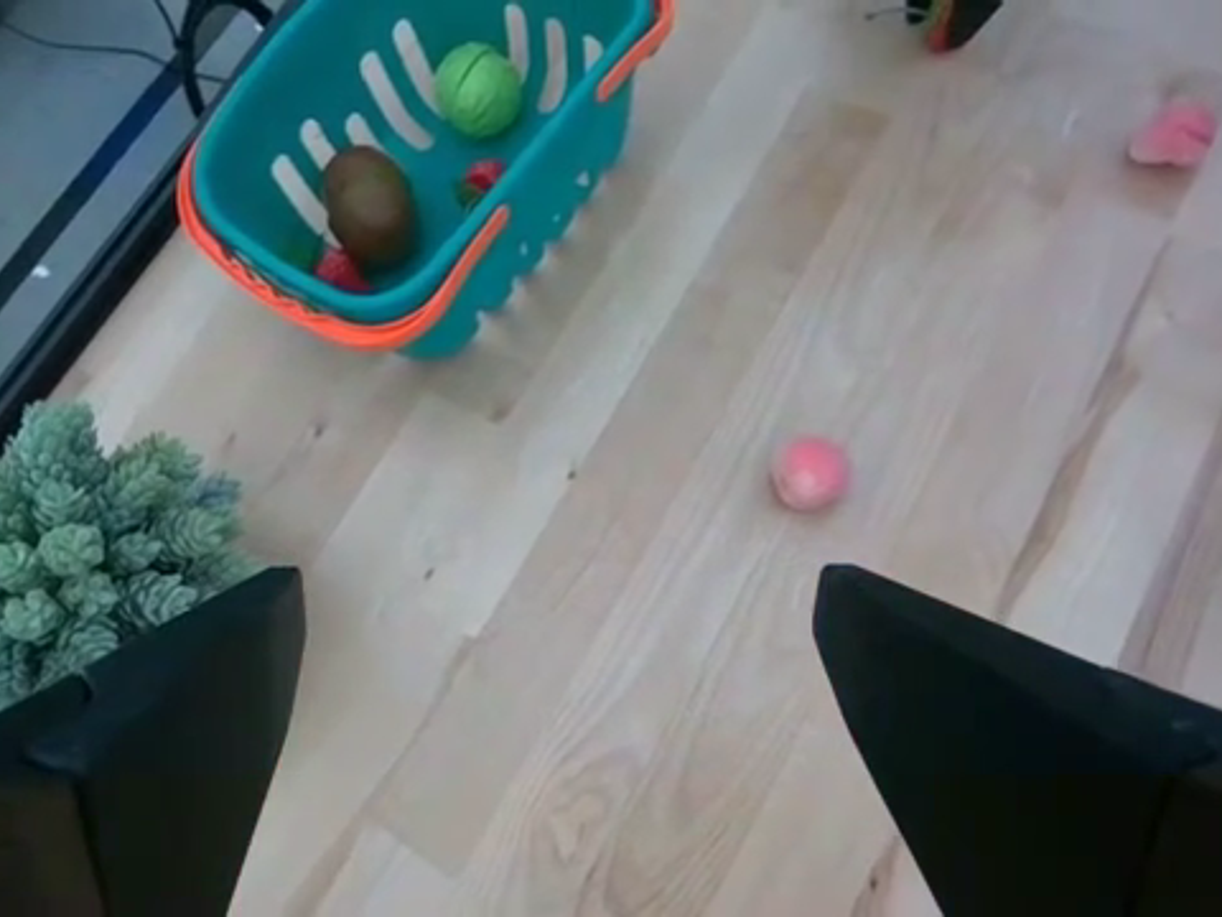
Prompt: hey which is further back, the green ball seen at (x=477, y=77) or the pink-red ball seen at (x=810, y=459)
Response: the green ball

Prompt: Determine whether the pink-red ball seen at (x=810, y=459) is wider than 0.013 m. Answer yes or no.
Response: yes

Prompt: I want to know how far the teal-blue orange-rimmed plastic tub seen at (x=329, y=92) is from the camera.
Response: 0.438 m

